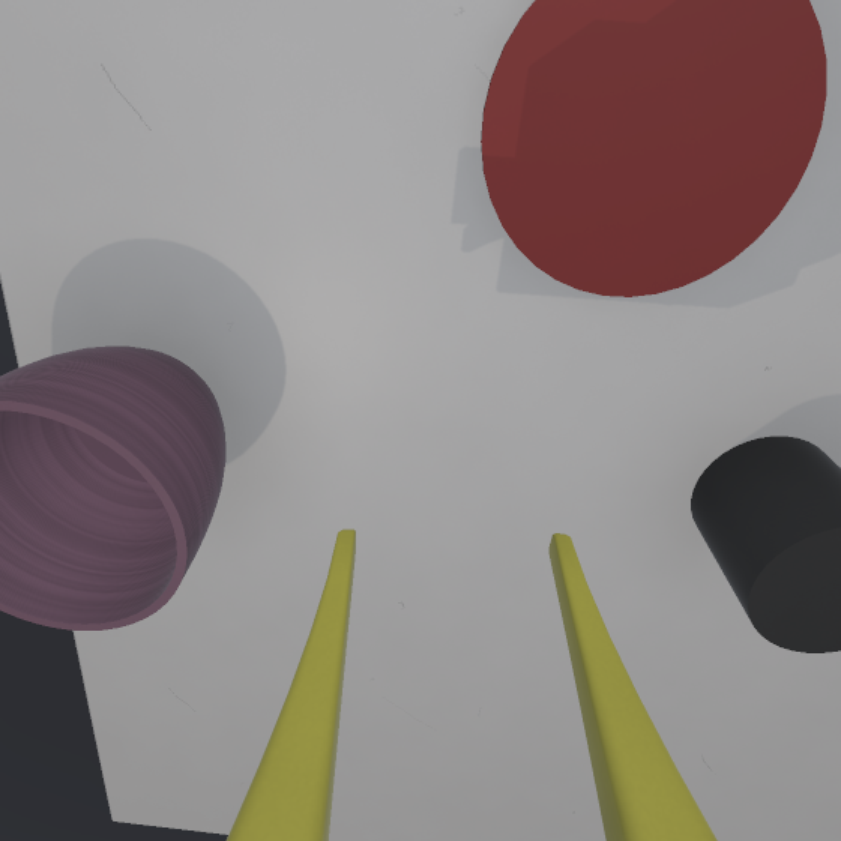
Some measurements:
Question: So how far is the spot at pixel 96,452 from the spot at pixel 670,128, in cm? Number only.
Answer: 20.9

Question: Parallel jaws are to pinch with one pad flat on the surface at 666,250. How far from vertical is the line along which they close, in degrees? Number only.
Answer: 0

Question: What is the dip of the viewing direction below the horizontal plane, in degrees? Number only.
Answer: 62

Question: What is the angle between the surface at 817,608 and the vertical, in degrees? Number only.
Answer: 90

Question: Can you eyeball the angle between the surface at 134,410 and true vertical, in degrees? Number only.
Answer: 2

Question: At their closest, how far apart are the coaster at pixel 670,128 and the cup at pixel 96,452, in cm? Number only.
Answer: 10.4

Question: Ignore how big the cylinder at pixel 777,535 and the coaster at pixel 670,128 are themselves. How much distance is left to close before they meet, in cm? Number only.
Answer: 6.4

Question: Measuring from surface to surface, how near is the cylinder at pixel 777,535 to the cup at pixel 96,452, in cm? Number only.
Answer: 15.9

